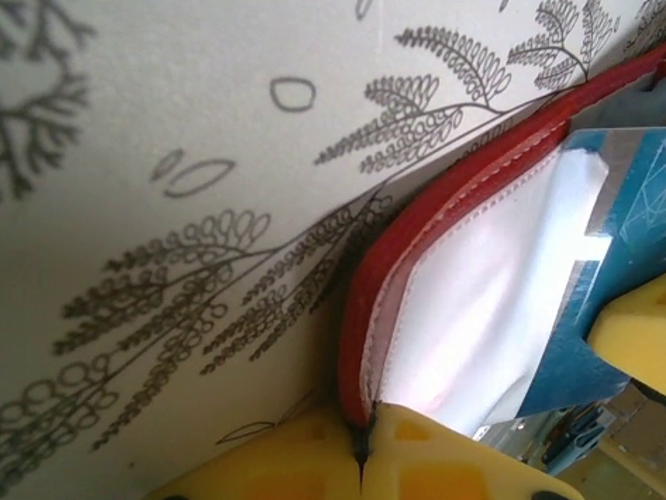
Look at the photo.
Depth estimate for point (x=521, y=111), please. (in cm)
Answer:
Point (x=521, y=111) sits about 8.3 centimeters away.
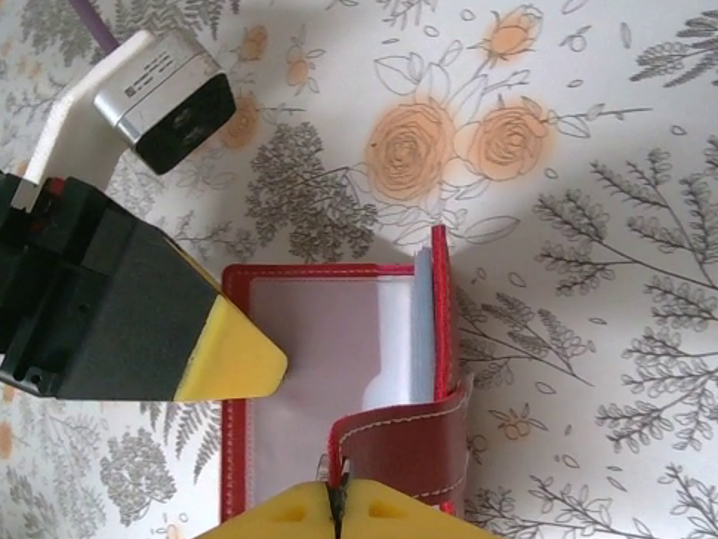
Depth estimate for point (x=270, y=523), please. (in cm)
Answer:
Point (x=270, y=523) sits about 7.4 centimeters away.
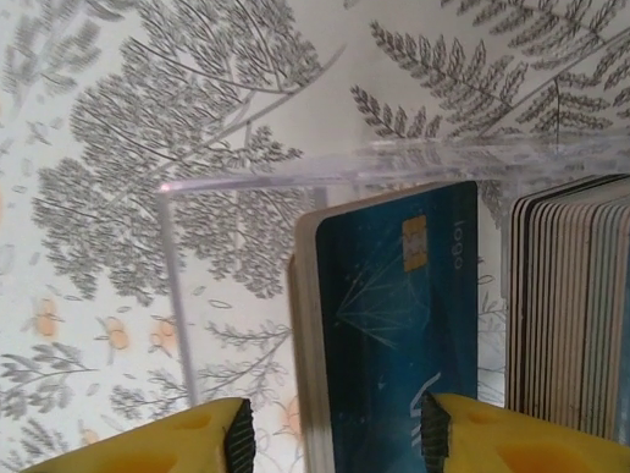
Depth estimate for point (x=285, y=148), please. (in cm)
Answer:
Point (x=285, y=148) sits about 15.3 centimeters away.
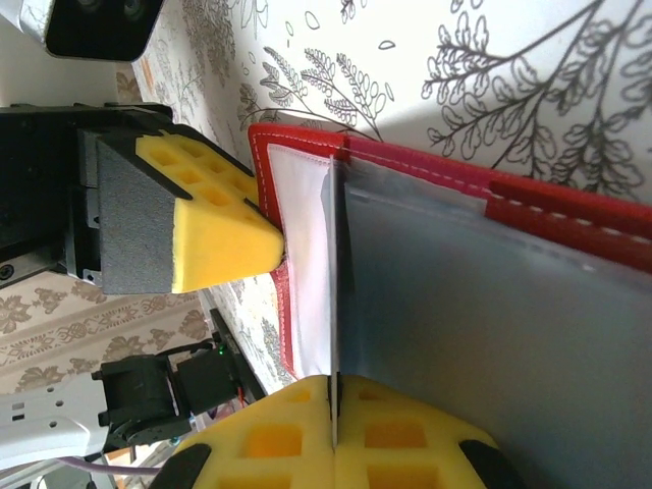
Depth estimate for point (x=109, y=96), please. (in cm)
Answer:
Point (x=109, y=96) sits about 17.2 centimeters away.
